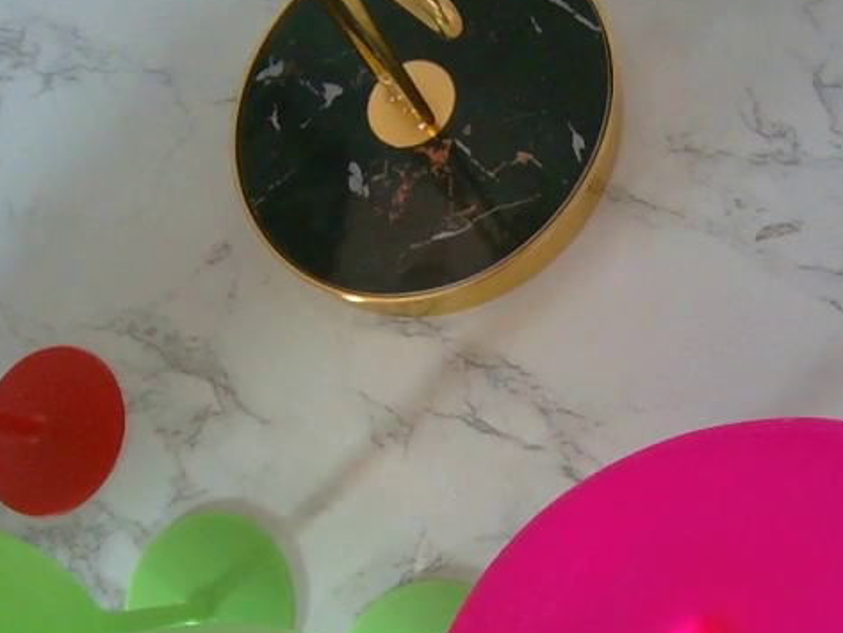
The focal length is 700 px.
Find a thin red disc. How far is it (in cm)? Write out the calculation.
Position in the image: (47, 473)
Endpoints: (32, 514), (74, 348)
Size in pixels = sqrt((74 - 32)^2 + (514 - 348)^2) = 171 px
Actual size: about 7.3 cm
Depth = focal length * actual size / size in pixels = 700 * 7.3 / 171 = 29.9 cm
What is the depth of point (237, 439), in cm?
28.2
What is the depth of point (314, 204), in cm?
26.7
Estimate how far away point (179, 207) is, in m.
0.306
